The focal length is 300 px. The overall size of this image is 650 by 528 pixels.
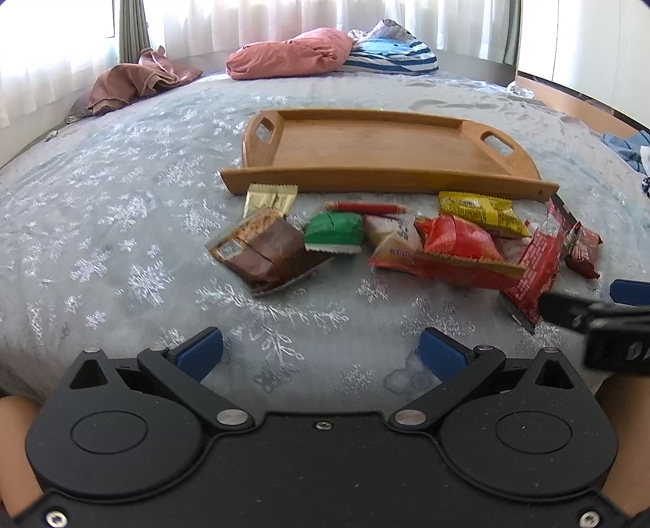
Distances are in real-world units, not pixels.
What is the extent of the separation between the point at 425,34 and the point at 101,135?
171.3 centimetres

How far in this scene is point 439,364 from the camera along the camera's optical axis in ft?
0.38

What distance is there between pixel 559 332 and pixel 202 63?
1969 mm

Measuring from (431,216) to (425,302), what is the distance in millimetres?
106

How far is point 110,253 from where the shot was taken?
0.21 metres

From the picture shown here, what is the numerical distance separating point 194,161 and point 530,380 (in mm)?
388

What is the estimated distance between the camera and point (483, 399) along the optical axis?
0.202 feet

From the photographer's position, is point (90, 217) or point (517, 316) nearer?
point (517, 316)

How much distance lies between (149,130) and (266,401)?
1.925 ft

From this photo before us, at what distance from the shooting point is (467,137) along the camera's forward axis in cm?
43.7

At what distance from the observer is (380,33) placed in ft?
3.83

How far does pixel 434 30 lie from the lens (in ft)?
4.36

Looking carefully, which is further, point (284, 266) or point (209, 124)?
point (209, 124)

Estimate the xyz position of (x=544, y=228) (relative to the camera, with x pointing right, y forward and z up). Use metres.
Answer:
(0.173, 0.192, 0.022)

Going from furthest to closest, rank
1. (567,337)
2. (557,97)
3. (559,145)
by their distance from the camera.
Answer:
(557,97)
(559,145)
(567,337)

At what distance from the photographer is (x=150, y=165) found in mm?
355

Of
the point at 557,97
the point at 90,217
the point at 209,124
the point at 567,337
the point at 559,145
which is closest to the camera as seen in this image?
the point at 567,337

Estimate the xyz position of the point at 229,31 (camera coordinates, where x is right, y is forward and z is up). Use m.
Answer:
(-0.546, 1.331, 1.299)

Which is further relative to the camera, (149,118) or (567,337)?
(149,118)

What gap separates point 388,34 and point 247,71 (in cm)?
72.6

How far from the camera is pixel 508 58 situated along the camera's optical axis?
134.4 centimetres

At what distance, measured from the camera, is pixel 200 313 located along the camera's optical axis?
16.9cm

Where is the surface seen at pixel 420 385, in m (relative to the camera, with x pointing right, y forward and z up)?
(0.049, 0.139, -0.065)
